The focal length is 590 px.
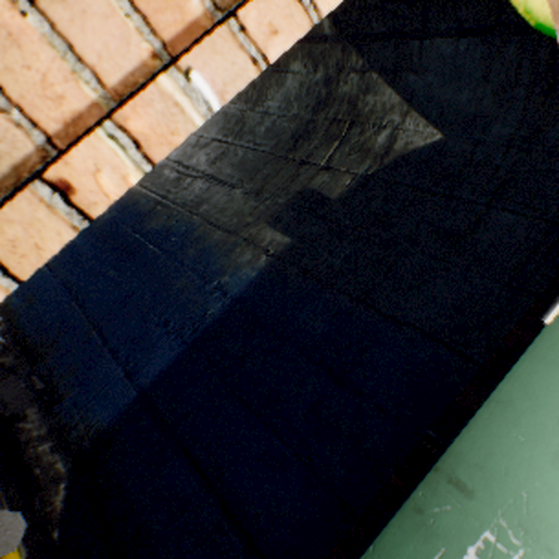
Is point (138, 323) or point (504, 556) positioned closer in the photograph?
point (504, 556)

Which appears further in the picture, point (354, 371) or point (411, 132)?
point (411, 132)

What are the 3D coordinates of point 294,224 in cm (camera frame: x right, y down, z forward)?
(11, -31, 337)

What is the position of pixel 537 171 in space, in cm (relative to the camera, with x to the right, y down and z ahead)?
(113, -47, 241)

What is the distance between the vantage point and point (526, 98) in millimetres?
2551

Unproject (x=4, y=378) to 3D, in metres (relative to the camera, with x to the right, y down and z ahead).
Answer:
(-1.53, 0.57, 3.58)

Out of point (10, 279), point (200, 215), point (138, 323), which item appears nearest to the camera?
point (10, 279)

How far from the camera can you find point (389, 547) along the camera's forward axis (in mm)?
1393

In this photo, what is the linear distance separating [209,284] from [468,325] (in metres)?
1.69

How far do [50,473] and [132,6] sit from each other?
2.63 m

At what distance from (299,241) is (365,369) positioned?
1099 mm

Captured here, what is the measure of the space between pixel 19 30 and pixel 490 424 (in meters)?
1.29

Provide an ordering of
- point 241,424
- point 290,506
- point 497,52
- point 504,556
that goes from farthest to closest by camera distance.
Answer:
point 497,52, point 241,424, point 290,506, point 504,556

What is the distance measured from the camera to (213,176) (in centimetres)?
448

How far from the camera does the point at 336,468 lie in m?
2.06

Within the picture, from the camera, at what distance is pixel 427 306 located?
2329 millimetres

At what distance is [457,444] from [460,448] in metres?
0.02

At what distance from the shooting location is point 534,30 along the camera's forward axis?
1.97m

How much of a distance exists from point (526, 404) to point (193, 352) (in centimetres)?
194

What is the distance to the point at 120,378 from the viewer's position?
3281mm

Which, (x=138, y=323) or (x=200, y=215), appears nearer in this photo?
(x=138, y=323)

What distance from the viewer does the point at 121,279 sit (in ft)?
13.5

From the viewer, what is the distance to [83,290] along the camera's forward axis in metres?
4.35
